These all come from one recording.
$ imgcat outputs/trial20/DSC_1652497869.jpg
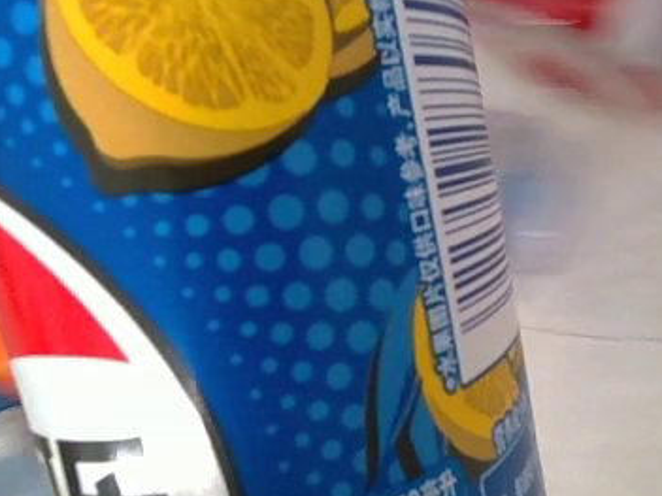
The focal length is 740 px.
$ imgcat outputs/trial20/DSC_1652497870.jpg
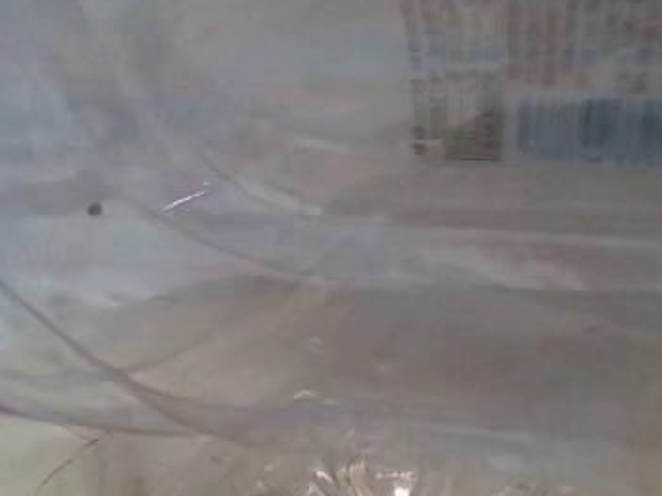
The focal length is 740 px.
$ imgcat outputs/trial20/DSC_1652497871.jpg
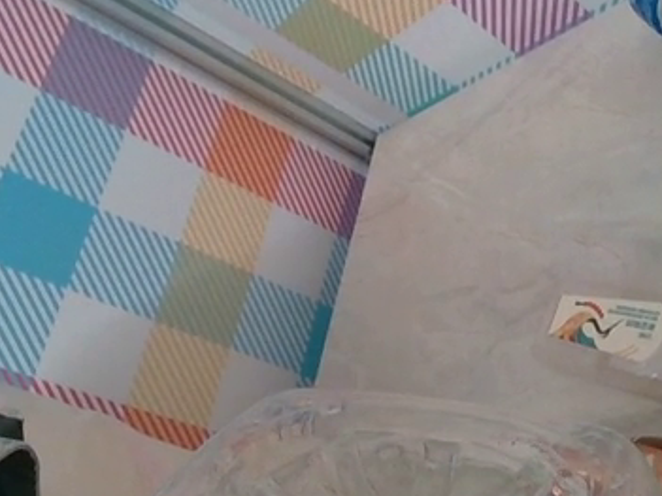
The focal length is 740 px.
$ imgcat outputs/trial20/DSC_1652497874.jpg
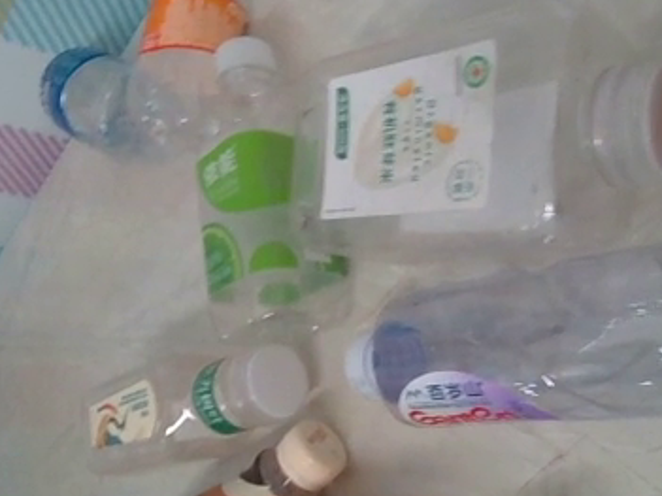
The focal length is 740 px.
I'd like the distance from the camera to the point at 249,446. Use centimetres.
~42.3 cm
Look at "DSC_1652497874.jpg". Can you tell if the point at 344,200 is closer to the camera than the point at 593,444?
no
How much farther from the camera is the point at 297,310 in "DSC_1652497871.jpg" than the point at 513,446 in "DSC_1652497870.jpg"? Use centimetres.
72.8 cm
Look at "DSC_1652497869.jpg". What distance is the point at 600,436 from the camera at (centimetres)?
~20.5 cm
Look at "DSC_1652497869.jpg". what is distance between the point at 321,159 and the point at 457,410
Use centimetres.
~2.3 cm
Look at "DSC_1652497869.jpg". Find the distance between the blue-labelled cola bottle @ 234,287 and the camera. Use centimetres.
~5.2 cm
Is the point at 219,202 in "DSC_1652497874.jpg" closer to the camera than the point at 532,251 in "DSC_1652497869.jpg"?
no
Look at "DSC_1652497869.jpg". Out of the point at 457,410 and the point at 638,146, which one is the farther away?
the point at 638,146
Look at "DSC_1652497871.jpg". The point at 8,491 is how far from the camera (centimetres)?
~10.0 cm
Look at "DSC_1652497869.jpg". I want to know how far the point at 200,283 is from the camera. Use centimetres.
~5.2 cm
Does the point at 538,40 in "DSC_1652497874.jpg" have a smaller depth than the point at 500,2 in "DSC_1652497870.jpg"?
no
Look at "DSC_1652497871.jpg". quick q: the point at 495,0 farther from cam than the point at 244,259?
no
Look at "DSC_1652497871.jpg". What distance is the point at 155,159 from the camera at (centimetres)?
~78.9 cm
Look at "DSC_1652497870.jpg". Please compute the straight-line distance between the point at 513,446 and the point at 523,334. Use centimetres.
~1.8 cm
